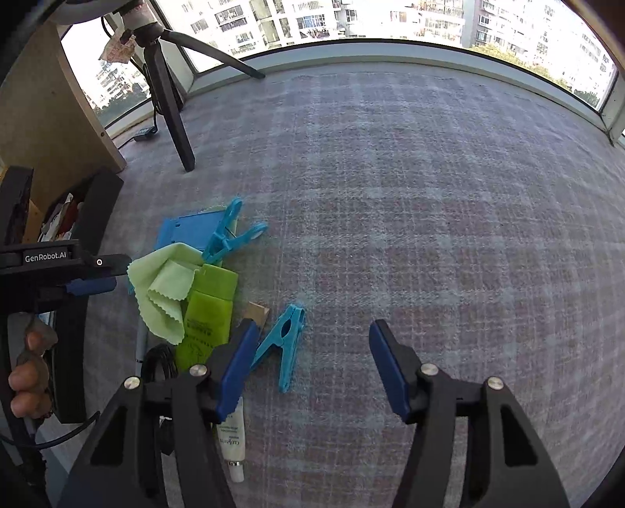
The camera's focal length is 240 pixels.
What's the distance to the teal clothespin seen at (284, 344) from the camera position? Give it in centimetres.
Answer:
13.6 centimetres
What's the distance to the cloth seen at (164, 289) from the camera position? Give it in centimetres.
Answer:
14.6 centimetres
What's the distance to the surface at (127, 310) from the camera position? Give it in centimetres.
Answer:
18.2 centimetres
What's the distance to the green tube seen at (206, 308) from the camera position? Give it in centimetres.
Answer:
14.2 centimetres
What's the distance to the white tube seen at (232, 437) from the camera position? Give it in centimetres.
Answer:
12.4 centimetres
What's the distance to the surface at (214, 69) from the camera position? Give it in centimetres.
Answer:
27.2 centimetres
Say the depth of the surface at (181, 289). Give it in centimetres.
Answer:
15.3 centimetres
Please tell me the depth of the surface at (336, 428) as seen from the camera. Give it in centimetres.
Answer:
12.4 centimetres
